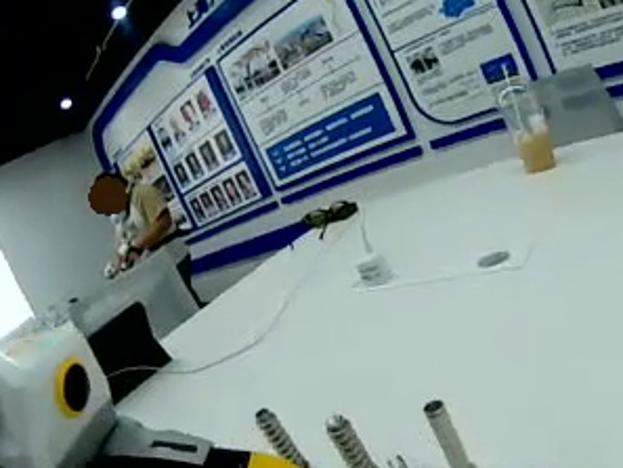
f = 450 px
### For this image, determine the depth of the surface at x=164, y=30. In m, please.
3.21 metres

### For this image, determine the depth of the surface at x=366, y=89. In m, please.
2.43 metres

### For this image, determine the depth of the surface at x=70, y=105. In m, please.
4.03 metres

### For this image, determine the depth of the surface at x=328, y=160. In m, please.
2.82 metres

### For this image, determine the depth of the surface at x=502, y=441. In m, please.
0.23 metres

### For this image, determine the depth of the surface at x=221, y=156. In m, please.
3.42 metres

### distance from camera to the surface at x=384, y=301 in m?
0.54 metres

### Please estimate how far the surface at x=70, y=105 lies from the surface at x=384, y=301. In m, please.
4.63 metres

